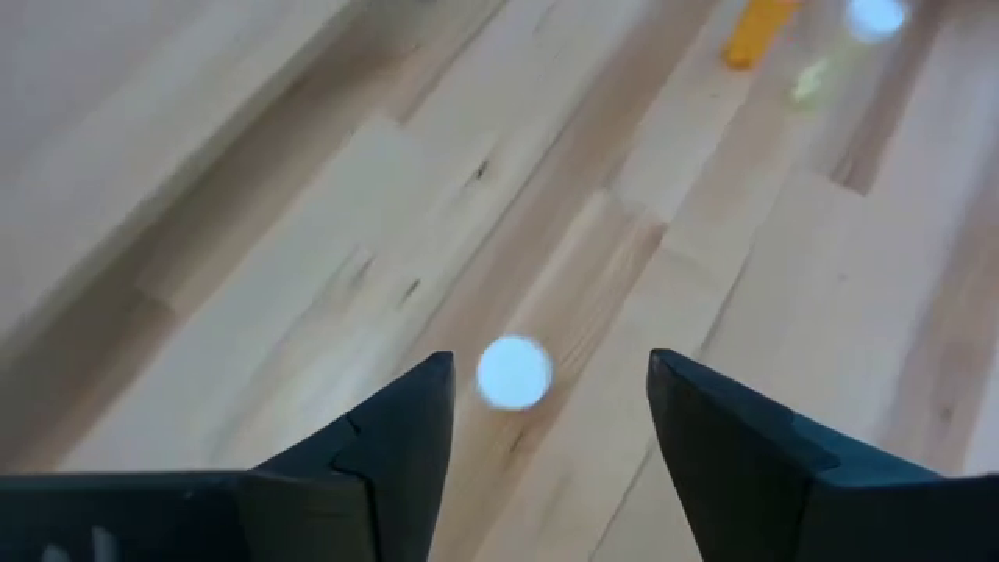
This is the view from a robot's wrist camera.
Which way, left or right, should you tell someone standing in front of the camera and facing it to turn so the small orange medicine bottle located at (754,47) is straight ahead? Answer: Left
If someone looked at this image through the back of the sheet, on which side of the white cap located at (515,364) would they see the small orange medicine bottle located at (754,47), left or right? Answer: Left
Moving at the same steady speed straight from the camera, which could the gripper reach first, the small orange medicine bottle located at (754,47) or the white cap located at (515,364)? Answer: The white cap
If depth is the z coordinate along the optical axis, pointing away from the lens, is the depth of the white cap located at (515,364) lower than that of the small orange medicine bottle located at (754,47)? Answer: Yes
